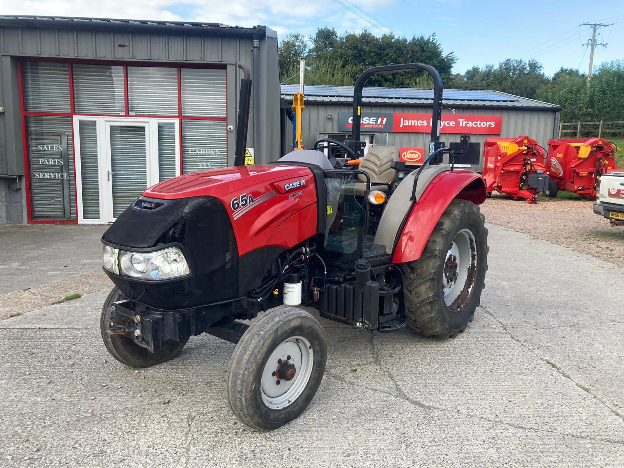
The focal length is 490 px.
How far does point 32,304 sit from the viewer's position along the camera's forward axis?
500 centimetres

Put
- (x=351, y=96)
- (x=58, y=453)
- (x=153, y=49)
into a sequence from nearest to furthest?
1. (x=58, y=453)
2. (x=153, y=49)
3. (x=351, y=96)

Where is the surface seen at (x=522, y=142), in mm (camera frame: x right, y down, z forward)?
(6330, -2763, 14875)

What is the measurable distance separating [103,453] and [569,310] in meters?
4.46

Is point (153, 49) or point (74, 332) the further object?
point (153, 49)

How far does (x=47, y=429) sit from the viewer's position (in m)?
2.78

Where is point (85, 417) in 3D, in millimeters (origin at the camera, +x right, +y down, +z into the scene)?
(-1335, 1082, 2916)

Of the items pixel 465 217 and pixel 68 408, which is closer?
pixel 68 408

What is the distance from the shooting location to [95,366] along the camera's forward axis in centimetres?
360

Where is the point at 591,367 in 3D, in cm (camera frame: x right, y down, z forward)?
(210, 101, 372)

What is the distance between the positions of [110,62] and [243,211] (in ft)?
27.5

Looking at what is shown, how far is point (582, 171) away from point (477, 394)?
570 inches

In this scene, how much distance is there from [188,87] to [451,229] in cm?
766

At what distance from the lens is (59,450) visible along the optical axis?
2.59m

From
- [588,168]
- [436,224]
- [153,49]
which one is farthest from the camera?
[588,168]

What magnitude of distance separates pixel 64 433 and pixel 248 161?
278 inches

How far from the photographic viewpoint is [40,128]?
980 cm

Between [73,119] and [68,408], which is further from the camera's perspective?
[73,119]

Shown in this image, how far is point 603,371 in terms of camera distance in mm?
3652

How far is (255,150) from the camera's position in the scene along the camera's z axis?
9172 mm

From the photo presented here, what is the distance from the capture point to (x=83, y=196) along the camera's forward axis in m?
9.99

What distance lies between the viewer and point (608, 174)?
29.0 feet

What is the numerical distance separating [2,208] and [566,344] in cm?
998
